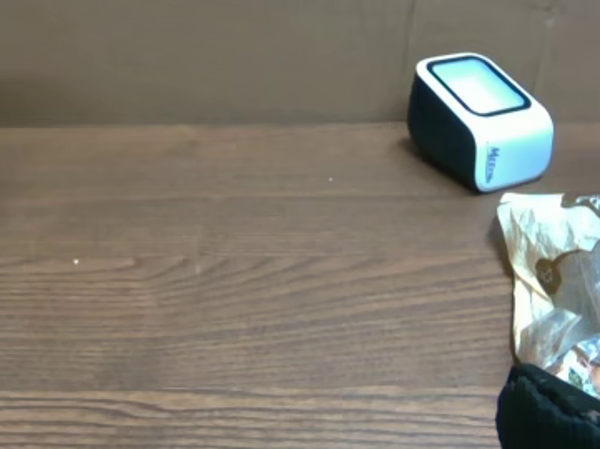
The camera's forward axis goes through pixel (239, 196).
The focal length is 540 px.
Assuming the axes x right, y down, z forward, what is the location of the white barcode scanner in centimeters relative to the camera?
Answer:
(20.6, -5.8, 45.5)
